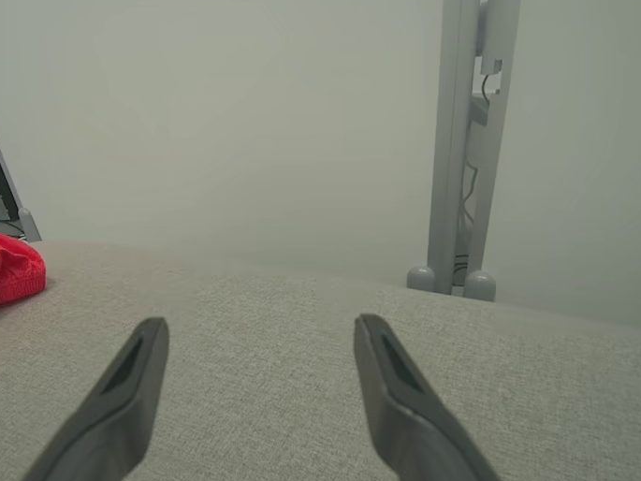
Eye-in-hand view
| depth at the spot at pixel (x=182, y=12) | 67.6 centimetres |
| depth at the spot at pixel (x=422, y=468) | 7.1 centimetres |
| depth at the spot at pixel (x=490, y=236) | 63.6 centimetres |
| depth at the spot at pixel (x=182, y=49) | 70.0 centimetres |
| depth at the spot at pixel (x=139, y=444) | 7.6 centimetres |
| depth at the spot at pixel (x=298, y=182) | 71.2 centimetres |
